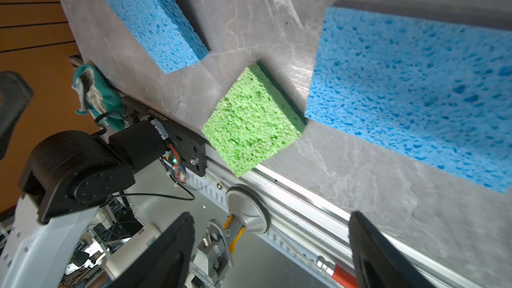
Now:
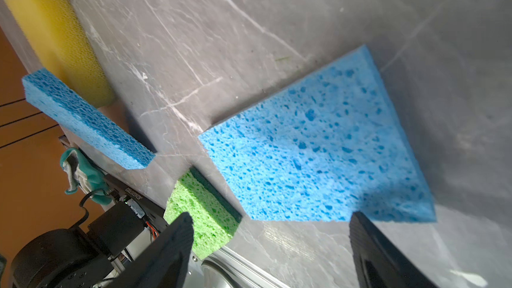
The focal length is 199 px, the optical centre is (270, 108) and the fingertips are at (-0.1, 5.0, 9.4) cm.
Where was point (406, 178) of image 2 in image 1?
out of view
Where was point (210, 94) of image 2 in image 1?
out of view
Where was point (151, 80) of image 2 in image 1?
out of view
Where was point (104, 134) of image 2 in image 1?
[164, 8]
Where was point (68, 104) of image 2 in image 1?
out of view
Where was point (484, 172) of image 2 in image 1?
out of view
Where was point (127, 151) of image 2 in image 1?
[184, 36]
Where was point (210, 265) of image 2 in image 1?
[239, 190]
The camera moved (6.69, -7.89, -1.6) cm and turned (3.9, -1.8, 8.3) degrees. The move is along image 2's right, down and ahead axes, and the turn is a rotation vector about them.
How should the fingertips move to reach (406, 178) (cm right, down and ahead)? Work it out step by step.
Match in image 1: out of view, so can't triangulate
Depth: about 8.1 cm
Right of the camera: about 5.6 cm
Down from the camera: about 2.7 cm
From the fingertips = (right, down, depth) - fingertips = (5.6, 2.7, 8.1) - (-0.1, 5.0, 9.4) = (5.7, -2.3, -1.3) cm
If I closed now, would that point be between the fingertips? no
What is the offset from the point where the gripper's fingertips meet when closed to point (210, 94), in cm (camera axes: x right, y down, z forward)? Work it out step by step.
Match in image 1: out of view, so can't triangulate
Depth: about 14.1 cm
Right of the camera = (x - centre x) * depth / focal length = (210 - 270) * 14.1 / 199 = -4.3 cm
Down from the camera = (y - centre y) * depth / focal length = (94 - 108) * 14.1 / 199 = -1.0 cm
From the fingertips = (right, down, depth) - fingertips = (-4.3, -1.0, 14.1) - (-0.1, 5.0, 9.4) = (-4.2, -6.0, 4.7) cm
If I closed now, would that point be between the fingertips? no
